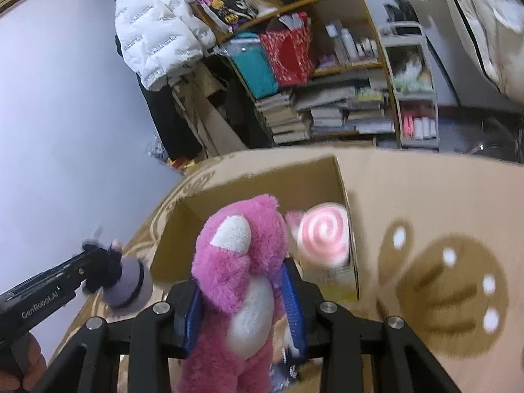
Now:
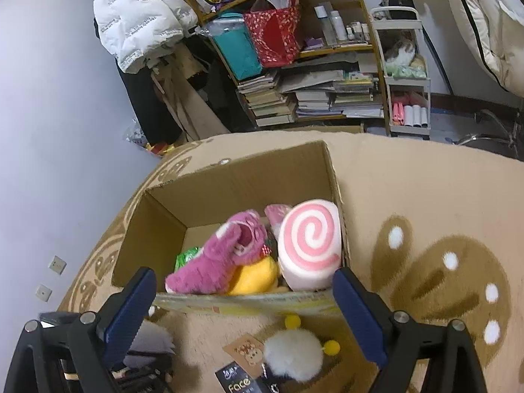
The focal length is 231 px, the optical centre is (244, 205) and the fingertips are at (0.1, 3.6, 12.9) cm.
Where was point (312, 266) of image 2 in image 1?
[325, 256]
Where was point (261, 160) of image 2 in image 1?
[279, 174]
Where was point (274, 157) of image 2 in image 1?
[290, 171]
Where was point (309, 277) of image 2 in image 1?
[323, 265]
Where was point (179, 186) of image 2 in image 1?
[209, 194]
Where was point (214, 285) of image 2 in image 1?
[239, 276]
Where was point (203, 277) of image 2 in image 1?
[229, 270]
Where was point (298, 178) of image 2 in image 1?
[313, 188]
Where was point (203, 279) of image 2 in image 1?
[229, 272]
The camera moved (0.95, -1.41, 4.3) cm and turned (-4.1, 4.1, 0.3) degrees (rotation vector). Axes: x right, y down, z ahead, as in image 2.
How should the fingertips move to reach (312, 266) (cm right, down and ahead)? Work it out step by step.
Same point in image 1: (325, 256)
Lens distortion: small
With the camera's turn undone = (325, 256) rotated by (4.1, -4.1, -0.3) degrees = (306, 238)
Disparity in y = 238 - 266 = -28 px
Pixels from centre = 238 - 205 = 33 px
Depth = (focal length × move down - pixels from centre × move ahead) / disparity = (231 × (-1.41) - 33 × 4.3) / (-28) = (-325.71 - 141.9) / (-28) = -467.61 / (-28) = 16.7 cm
Right of the camera ≈ 5.2 cm
Down from the camera ≈ 4.7 cm
From the fingertips = (right, down, depth) - fingertips = (5.2, 4.7, 16.7) - (0.1, 3.6, 12.9) = (5.1, 1.1, 3.8) cm
Between the fingers? no
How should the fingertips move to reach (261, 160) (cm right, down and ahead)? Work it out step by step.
Same point in image 1: (279, 174)
Lens distortion: small
With the camera's turn undone = (279, 174) rotated by (4.1, -4.1, -0.3) degrees = (262, 157)
Disparity in y = 157 - 160 = -3 px, too small to triangulate
Estimated depth ≈ 23.9 cm
Right of the camera = (x - centre x) × depth / focal length = (261 - 244) × 23.9 / 231 = 1.8 cm
Down from the camera = (y - centre y) × depth / focal length = (160 - 205) × 23.9 / 231 = -4.7 cm
From the fingertips = (right, down, depth) - fingertips = (1.8, -4.7, 23.9) - (0.1, 3.6, 12.9) = (1.7, -8.3, 11.0) cm
Between the fingers? no
